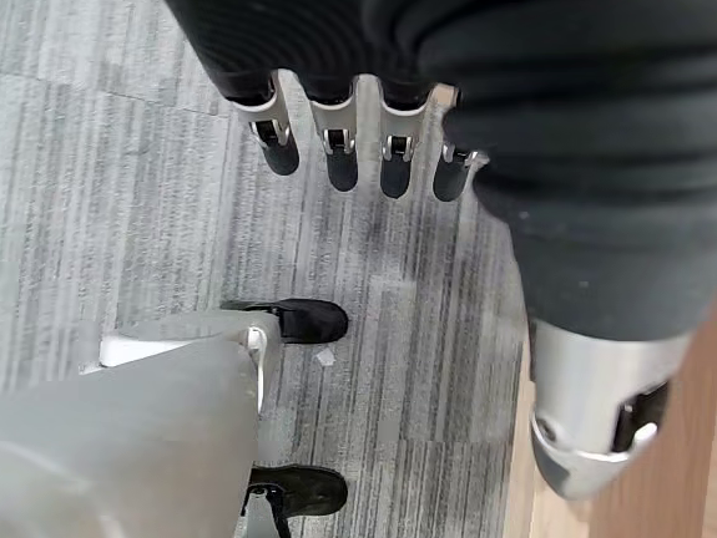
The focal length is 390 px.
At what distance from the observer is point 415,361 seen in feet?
2.01

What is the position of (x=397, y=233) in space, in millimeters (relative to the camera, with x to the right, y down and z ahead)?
(61, -56, 615)

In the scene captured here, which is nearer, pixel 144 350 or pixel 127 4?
pixel 144 350

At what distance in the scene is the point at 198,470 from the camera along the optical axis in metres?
0.13

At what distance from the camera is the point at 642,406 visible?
0.220 feet

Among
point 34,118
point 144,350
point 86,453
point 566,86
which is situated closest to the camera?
point 566,86

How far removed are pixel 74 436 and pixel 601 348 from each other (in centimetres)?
12.9

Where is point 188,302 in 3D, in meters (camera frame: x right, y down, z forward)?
(-0.237, 0.047, 0.553)

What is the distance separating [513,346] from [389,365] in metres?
0.22

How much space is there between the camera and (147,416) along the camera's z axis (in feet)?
0.43

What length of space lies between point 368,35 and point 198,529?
0.14 metres

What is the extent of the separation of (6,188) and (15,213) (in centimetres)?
3.4

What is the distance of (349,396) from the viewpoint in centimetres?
59.0

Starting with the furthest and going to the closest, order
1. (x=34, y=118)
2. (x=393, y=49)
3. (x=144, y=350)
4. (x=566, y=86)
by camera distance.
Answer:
(x=34, y=118), (x=144, y=350), (x=393, y=49), (x=566, y=86)

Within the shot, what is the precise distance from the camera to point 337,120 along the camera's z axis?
0.520 feet

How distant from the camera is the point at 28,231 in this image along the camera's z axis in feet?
1.73

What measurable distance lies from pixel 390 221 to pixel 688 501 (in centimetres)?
67.7

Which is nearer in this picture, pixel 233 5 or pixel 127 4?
pixel 233 5

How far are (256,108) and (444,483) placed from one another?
2.114 feet

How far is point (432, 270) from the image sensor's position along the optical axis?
0.62 metres

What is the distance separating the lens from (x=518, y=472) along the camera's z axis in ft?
2.02

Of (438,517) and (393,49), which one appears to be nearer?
(393,49)

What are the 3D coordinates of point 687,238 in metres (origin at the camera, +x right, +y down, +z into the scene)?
(0.043, -0.004, 0.051)
